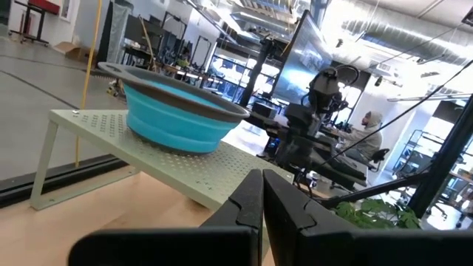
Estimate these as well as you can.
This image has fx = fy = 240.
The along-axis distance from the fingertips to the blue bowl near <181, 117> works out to 7.1 inches.
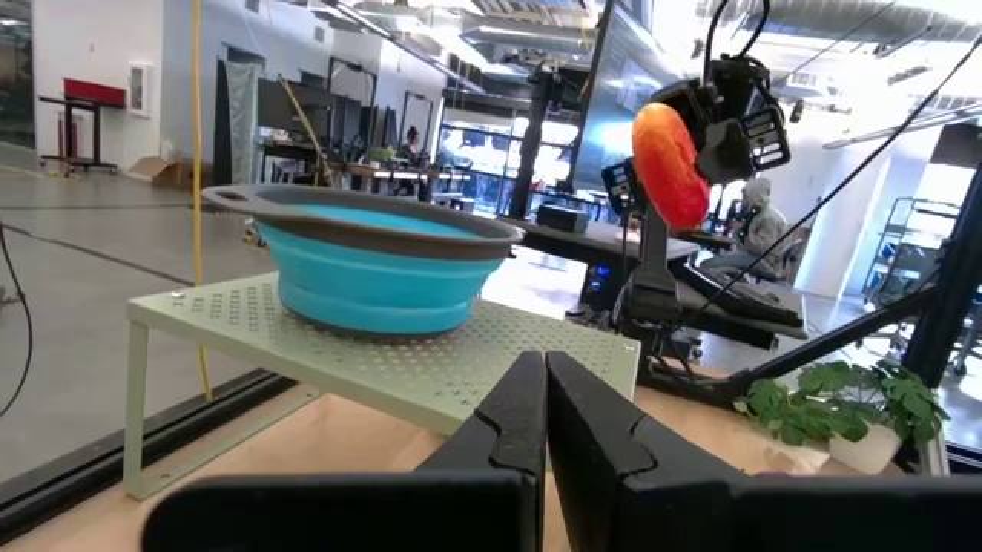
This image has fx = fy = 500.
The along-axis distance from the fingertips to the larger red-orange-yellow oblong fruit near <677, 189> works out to 13.4 inches.
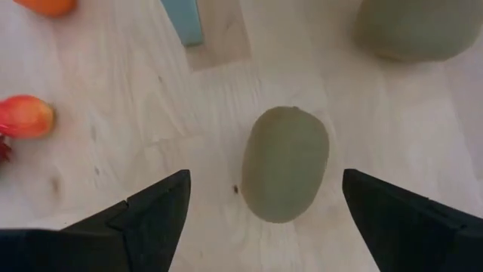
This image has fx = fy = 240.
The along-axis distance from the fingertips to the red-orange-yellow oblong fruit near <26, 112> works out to 2.2 inches.
